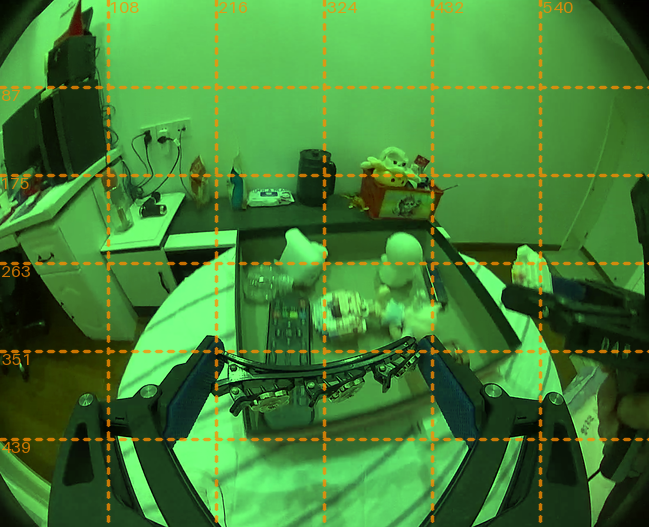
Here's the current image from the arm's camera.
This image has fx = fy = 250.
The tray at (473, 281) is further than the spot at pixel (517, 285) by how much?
6.0 in
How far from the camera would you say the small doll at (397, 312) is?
10.2 in
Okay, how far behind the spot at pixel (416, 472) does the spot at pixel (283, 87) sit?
26.1 in
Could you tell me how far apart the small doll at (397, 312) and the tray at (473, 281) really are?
4.6 in
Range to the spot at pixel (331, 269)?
13.3 in
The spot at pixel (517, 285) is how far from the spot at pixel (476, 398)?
4.2 in
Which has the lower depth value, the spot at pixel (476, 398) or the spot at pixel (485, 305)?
the spot at pixel (476, 398)
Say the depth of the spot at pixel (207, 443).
6.4 in
